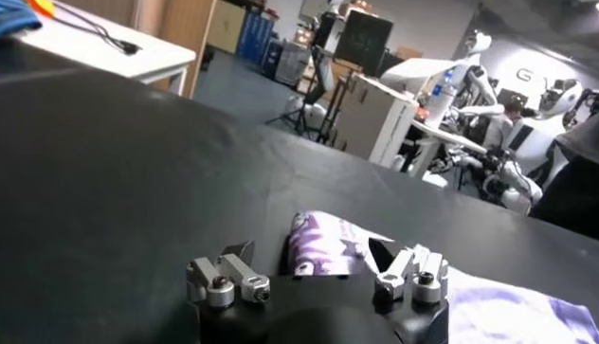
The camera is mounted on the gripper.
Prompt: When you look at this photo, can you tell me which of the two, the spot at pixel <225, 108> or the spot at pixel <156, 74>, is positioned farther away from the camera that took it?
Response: the spot at pixel <225, 108>

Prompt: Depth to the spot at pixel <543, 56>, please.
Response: 593 cm

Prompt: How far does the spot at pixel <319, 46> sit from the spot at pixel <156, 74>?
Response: 241 cm

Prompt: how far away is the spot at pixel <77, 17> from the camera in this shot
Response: 86 cm

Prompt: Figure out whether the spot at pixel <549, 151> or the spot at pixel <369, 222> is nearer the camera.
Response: the spot at pixel <369, 222>

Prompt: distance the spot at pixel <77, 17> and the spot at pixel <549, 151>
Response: 218 cm

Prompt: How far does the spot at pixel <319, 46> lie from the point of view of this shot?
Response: 293 cm

